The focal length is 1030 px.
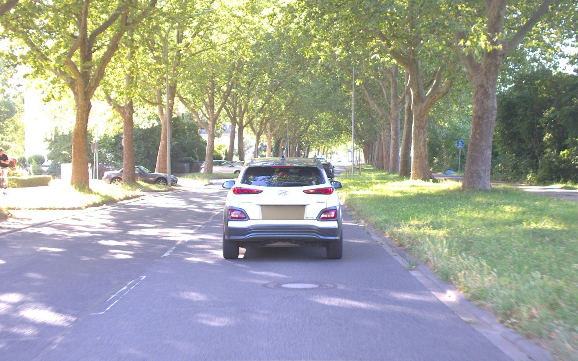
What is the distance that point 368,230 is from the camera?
22.0 metres

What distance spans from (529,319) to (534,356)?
1.16m

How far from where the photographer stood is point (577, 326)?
8.47 m

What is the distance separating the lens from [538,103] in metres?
54.2

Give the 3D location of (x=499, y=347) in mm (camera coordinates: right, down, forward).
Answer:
(1762, 1405, 8536)

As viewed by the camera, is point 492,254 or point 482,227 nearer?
point 492,254

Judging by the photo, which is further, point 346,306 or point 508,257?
point 508,257

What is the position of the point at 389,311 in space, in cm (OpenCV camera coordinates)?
(104, 136, 1051)

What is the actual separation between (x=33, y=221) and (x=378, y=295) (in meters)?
14.7

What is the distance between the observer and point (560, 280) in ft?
36.4

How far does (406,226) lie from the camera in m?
20.7

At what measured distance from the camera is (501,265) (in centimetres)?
1291

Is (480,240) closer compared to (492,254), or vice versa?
(492,254)

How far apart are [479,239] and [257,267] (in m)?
3.80

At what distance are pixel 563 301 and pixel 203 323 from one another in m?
3.41

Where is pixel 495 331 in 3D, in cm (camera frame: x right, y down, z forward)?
(189, 140, 939)

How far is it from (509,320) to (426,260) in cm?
536

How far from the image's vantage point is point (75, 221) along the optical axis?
2498 centimetres

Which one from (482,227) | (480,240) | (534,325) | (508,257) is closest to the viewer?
(534,325)

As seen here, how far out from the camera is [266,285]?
1247 cm

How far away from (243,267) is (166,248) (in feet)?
11.7

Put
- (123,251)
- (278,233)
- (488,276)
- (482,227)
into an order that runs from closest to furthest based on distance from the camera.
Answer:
(488,276), (278,233), (123,251), (482,227)

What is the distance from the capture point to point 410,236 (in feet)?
60.1
